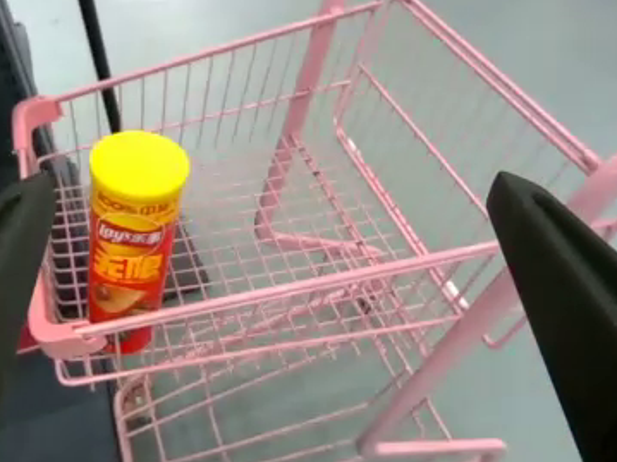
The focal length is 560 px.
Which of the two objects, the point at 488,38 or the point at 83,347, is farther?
the point at 488,38

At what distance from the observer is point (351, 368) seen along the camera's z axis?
116.8 centimetres

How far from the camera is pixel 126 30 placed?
1.964 metres

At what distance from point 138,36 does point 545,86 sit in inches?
53.58

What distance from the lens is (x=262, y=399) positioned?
110.3 centimetres

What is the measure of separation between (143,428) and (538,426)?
27.71 inches

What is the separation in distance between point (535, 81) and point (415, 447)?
1481 millimetres

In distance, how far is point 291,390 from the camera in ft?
3.681

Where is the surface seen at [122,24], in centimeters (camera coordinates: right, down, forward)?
(-68.1, -75.5, 198.4)

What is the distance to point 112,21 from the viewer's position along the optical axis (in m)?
1.991

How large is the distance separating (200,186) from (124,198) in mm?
1102

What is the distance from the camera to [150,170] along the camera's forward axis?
0.376 m

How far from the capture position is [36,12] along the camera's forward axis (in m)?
1.908

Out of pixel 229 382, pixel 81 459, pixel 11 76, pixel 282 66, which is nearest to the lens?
pixel 11 76

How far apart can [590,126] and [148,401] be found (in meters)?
1.482

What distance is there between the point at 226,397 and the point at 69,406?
29.0cm

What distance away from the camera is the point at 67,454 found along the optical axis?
0.901 metres

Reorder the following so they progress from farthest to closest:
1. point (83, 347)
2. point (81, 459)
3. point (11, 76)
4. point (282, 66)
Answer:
point (282, 66) → point (81, 459) → point (11, 76) → point (83, 347)

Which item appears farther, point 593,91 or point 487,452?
point 593,91

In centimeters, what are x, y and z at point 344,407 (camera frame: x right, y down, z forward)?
(6.2, 33.8, 111.8)

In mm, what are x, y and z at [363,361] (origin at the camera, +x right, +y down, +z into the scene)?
(103, 262, 1178)

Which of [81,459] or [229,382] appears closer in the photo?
[81,459]

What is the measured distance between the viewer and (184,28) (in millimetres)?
2003
